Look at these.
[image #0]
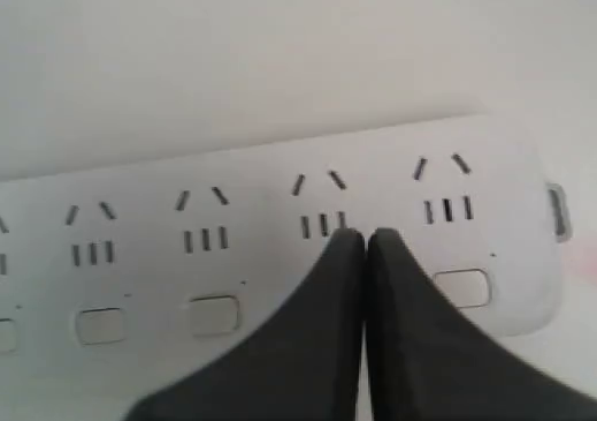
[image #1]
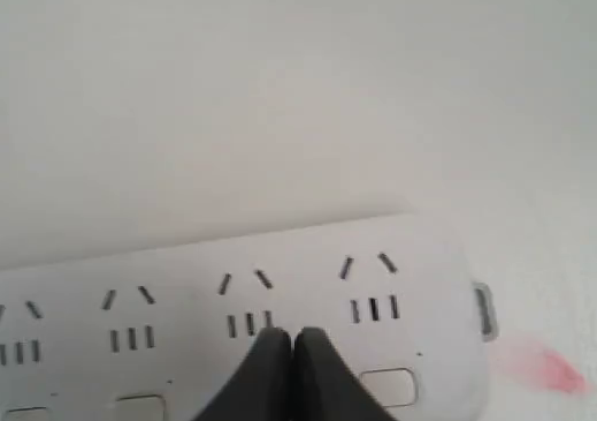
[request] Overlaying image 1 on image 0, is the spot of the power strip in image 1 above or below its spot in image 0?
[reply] below
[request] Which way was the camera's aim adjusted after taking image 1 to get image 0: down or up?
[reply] down
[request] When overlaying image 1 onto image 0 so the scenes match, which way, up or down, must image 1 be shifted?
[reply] up
